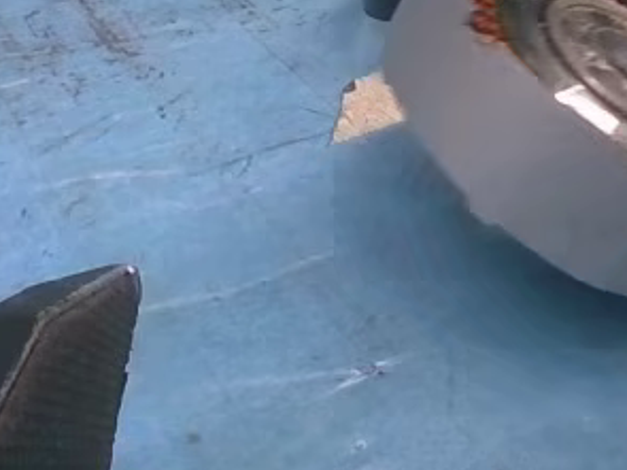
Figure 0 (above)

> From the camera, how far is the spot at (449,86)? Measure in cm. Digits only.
14.8
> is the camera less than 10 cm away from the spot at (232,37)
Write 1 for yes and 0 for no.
0
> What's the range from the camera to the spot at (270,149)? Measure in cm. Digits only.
20.7
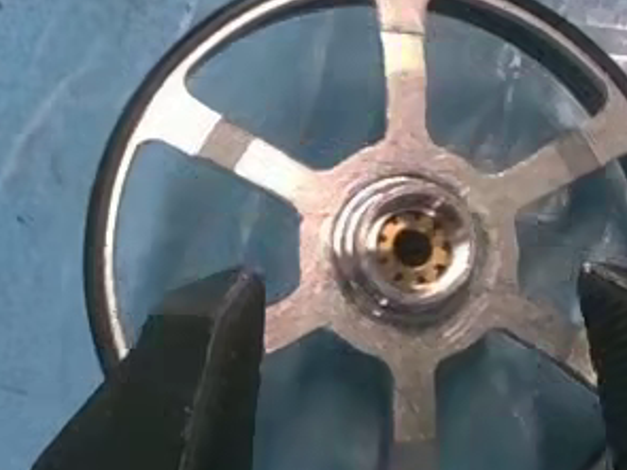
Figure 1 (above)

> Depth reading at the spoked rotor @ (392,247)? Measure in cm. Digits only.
10.7
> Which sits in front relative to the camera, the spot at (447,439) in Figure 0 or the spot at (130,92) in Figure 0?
spot at (447,439) in Figure 0
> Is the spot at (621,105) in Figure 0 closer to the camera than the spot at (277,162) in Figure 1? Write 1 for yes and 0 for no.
0
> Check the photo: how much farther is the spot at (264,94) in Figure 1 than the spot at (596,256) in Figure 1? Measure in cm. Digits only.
2.2
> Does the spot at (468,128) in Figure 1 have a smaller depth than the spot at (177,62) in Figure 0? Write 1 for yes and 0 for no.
1
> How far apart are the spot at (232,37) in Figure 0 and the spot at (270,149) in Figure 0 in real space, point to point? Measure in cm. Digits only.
6.1
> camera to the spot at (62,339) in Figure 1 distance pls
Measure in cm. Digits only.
14.6
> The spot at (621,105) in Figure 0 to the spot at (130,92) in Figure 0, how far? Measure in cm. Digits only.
13.3
